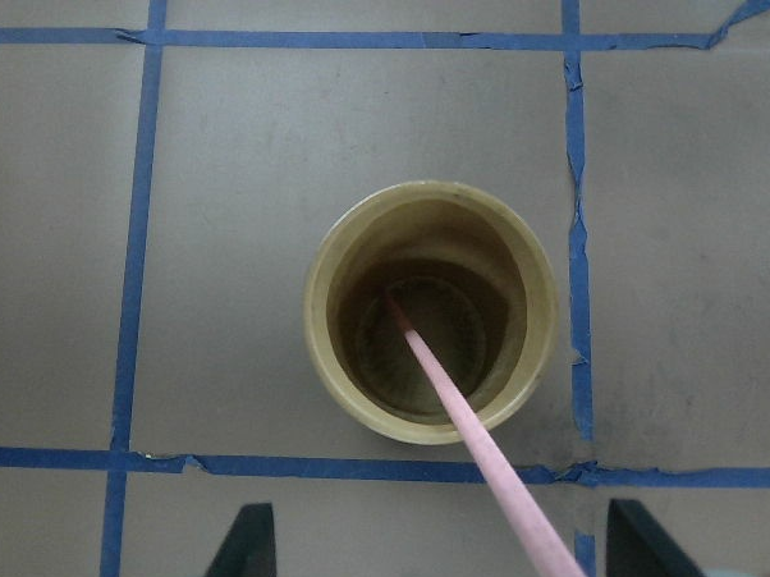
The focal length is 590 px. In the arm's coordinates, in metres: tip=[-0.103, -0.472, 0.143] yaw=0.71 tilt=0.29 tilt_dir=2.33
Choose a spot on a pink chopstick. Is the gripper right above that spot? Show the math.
Pink chopstick: pixel (563, 576)
Spot straight below the gripper: (424, 476)
Error right in the picture ≈ 0.022 m
Error up in the picture ≈ -0.003 m
Picture right, in the arm's axes = (cos(yaw), sin(yaw)) = (cos(0.71), sin(0.71)) = (0.758, 0.652)
Picture up, in the arm's axes = (-sin(yaw), cos(yaw)) = (-0.652, 0.758)
Move = error right × picture right + error up × picture up = 0.022 × (0.758, 0.652) + (-0.003) × (-0.652, 0.758) = (0.019, 0.012) m
Target = tip + move = (-0.103, -0.472) + (0.019, 0.012) = (-0.084, -0.460) m
Length of the move = √(0.019² + 0.012²) = 0.022 m
Lined up (within 0.02 m)? 0.022 ≥ 0.02, so no
